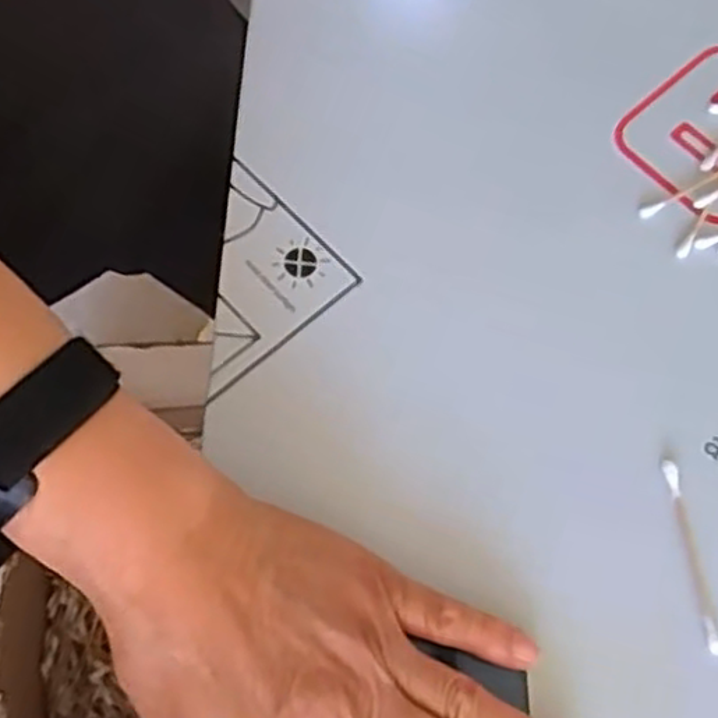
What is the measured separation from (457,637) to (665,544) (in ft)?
0.300

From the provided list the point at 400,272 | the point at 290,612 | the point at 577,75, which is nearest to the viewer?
the point at 290,612

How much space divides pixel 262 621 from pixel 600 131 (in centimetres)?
27.0

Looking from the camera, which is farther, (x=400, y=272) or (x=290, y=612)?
(x=400, y=272)

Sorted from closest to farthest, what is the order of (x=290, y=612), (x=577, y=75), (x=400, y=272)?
(x=290, y=612) → (x=400, y=272) → (x=577, y=75)

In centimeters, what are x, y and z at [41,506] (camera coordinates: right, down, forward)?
(-9.4, 4.4, 27.0)

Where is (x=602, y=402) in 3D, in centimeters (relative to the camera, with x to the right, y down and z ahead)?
(10.1, 1.8, 36.8)

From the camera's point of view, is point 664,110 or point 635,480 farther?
point 664,110

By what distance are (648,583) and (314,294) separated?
17.5cm

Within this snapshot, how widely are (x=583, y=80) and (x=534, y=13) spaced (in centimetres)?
4.8

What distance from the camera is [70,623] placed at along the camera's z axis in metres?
0.696

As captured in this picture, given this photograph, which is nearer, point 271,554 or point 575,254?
point 271,554

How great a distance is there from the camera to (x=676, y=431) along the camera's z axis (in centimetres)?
36.0

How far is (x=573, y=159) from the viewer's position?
0.410m

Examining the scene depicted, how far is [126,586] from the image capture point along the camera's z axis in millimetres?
278

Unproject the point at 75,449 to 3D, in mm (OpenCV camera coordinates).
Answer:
(-84, 27, 271)

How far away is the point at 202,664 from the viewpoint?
0.281 m

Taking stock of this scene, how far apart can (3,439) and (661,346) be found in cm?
25.8

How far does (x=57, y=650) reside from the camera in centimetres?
69.1

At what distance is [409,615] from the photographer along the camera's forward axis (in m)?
0.313

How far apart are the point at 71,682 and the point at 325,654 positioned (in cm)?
46.1

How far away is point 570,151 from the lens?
411 mm

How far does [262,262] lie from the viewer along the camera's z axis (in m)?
0.381
